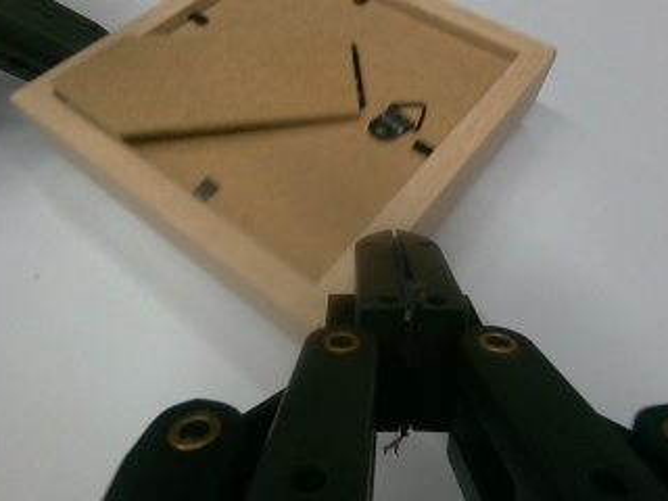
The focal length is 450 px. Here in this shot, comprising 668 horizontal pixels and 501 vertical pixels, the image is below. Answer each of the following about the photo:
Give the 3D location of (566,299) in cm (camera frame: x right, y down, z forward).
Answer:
(7.1, 1.5, 13.6)

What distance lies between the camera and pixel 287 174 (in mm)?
133

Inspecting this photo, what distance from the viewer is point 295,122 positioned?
13.9 centimetres

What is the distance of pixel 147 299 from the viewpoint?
140mm

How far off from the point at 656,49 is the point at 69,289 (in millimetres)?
250

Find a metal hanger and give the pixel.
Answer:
(397, 117)

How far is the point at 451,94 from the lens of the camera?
0.467 ft

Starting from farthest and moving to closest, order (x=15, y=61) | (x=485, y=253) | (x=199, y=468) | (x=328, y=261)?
(x=15, y=61) → (x=485, y=253) → (x=328, y=261) → (x=199, y=468)

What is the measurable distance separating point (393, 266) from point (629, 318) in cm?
9.3

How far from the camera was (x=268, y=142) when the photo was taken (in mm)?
138

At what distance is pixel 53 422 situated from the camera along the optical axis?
0.404 feet

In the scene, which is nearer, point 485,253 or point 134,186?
point 134,186

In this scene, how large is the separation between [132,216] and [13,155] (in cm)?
5.7

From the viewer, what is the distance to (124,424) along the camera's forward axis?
123 millimetres

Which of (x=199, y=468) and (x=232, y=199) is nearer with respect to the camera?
(x=199, y=468)

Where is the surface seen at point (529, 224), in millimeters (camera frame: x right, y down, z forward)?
(65, -9, 150)

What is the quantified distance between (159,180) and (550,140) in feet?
0.45

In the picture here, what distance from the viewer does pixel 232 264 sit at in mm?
112
